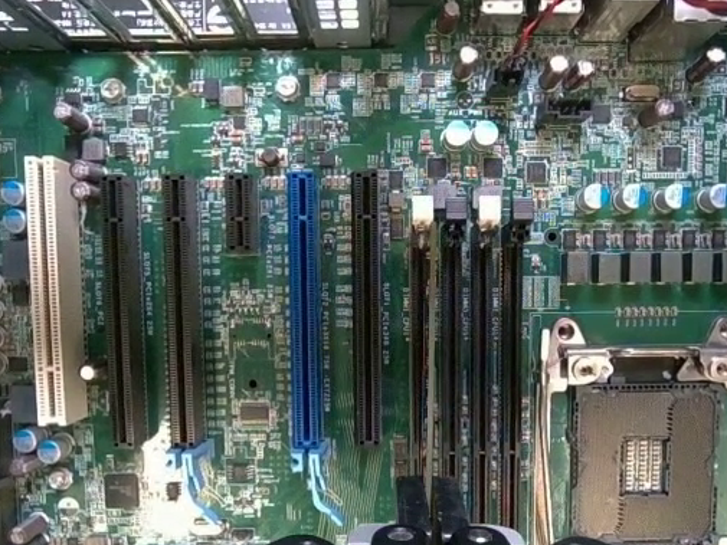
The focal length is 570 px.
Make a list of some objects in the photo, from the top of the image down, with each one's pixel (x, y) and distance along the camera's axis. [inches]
black expansion slot: [241, 199], 7.1 in
black expansion slot: [180, 213], 7.1 in
white expansion slot: [53, 237], 6.9 in
black memory slot: [481, 248], 7.3 in
black memory slot: [418, 255], 7.4 in
black memory slot: [511, 262], 7.4 in
black expansion slot: [123, 278], 7.2 in
black expansion slot: [367, 358], 7.4 in
black memory slot: [449, 407], 7.6 in
blue expansion slot: [308, 445], 7.3 in

